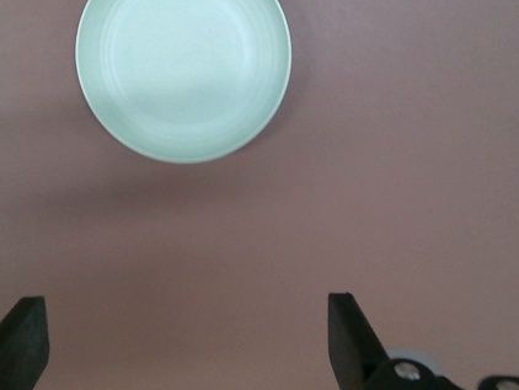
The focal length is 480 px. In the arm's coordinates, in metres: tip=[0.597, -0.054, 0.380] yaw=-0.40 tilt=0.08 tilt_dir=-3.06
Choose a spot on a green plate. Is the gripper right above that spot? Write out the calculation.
Green plate: pixel (182, 47)
Spot straight below the gripper: (230, 132)
Offset right in the picture ≈ -0.051 m
Offset up in the picture ≈ 0.092 m
Picture right, in the arm's axes = (cos(yaw), sin(yaw)) = (cos(-0.40), sin(-0.40)) = (0.921, -0.389)
Picture up, in the arm's axes = (-sin(yaw), cos(yaw)) = (0.389, 0.921)
Move = offset right × picture right + offset up × picture up = -0.051 × (0.921, -0.389) + 0.092 × (0.389, 0.921) = (-0.011, 0.105) m
Target = tip + move = (0.597, -0.054) + (-0.011, 0.105) = (0.586, 0.051) m
Length of the move = √((-0.011)² + 0.105²) = 0.106 m
Lined up (within 0.02 m)? 0.106 ≥ 0.02, so no
